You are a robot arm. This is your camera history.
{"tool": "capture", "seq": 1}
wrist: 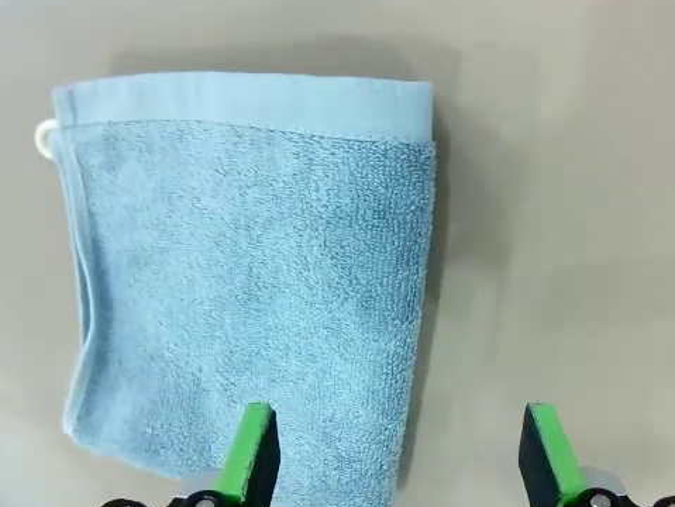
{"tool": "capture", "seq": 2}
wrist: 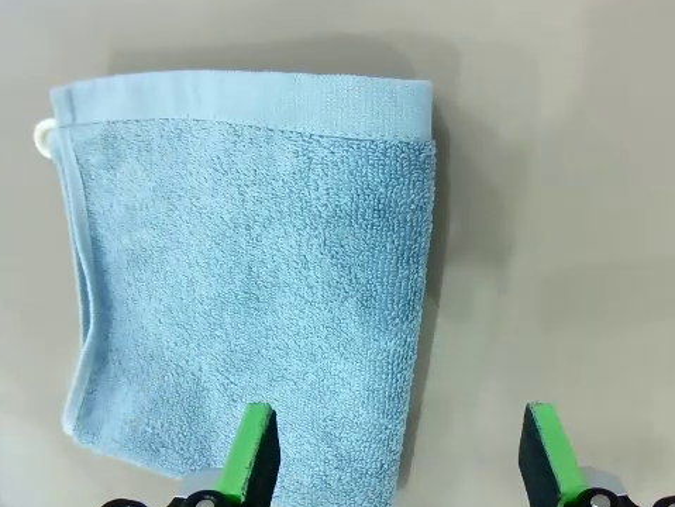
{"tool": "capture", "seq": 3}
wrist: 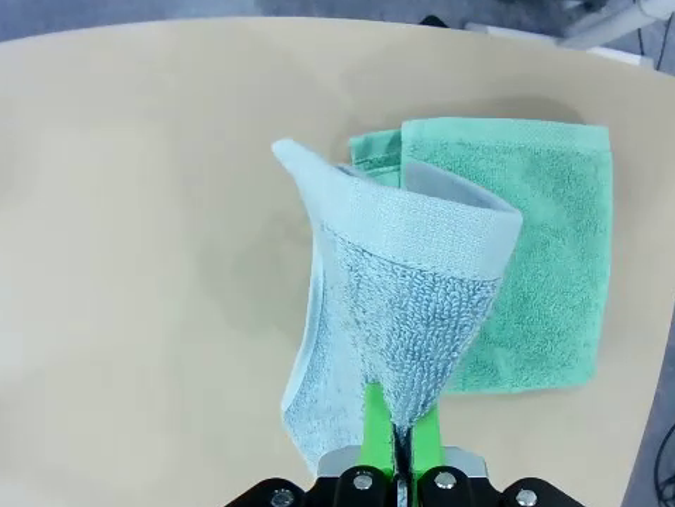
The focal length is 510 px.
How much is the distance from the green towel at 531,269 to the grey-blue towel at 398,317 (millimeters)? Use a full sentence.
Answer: The estimated distance from the grey-blue towel at 398,317 to the green towel at 531,269 is 228 millimeters.
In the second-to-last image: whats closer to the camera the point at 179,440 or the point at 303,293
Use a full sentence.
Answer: The nearer to the camera, of the point at 179,440 and the point at 303,293, is the point at 303,293.
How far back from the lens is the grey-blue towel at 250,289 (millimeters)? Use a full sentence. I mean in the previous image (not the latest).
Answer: Looking through the camera, the grey-blue towel at 250,289 is about 196 millimeters away.
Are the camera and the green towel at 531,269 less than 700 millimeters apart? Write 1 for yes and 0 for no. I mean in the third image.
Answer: 1
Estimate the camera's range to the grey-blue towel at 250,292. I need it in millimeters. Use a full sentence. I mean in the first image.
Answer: The photo places the grey-blue towel at 250,292 at a depth of 197 millimeters.
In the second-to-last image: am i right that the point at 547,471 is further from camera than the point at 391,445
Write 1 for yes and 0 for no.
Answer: 0
